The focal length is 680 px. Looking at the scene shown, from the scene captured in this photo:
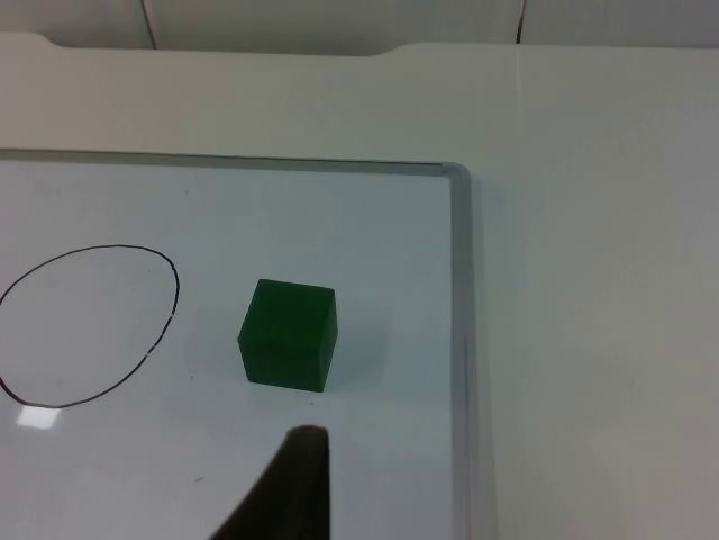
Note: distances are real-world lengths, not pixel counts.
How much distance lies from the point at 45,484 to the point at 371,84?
456mm

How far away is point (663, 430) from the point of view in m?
0.41

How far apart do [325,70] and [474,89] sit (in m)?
0.15

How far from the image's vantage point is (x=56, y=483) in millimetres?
397

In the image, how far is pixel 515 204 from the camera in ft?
1.79

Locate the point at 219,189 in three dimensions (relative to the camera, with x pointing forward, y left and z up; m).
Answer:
(0.565, 0.114, 0.082)

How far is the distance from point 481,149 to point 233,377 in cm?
30.1

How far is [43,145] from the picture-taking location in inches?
24.26

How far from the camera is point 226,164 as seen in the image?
0.59m

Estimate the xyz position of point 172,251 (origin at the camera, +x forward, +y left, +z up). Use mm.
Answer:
(518, 140, 29)

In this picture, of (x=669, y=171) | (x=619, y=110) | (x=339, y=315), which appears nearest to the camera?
(x=339, y=315)

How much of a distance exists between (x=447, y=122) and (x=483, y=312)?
0.23 meters

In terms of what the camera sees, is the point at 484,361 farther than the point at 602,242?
No

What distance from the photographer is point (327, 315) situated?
408mm

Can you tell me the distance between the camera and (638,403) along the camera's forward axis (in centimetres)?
42.1

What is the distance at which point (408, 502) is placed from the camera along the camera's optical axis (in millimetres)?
382

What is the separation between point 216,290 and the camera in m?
0.49

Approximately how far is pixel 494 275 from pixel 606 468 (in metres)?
0.16

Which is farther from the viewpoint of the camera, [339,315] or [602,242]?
[602,242]

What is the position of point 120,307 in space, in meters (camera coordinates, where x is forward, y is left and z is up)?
(0.483, 0.167, -0.013)

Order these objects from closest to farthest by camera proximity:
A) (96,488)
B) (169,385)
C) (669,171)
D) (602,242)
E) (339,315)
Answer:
(96,488), (169,385), (339,315), (602,242), (669,171)

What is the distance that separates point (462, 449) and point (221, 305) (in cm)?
19.4

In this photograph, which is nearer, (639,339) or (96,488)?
(96,488)
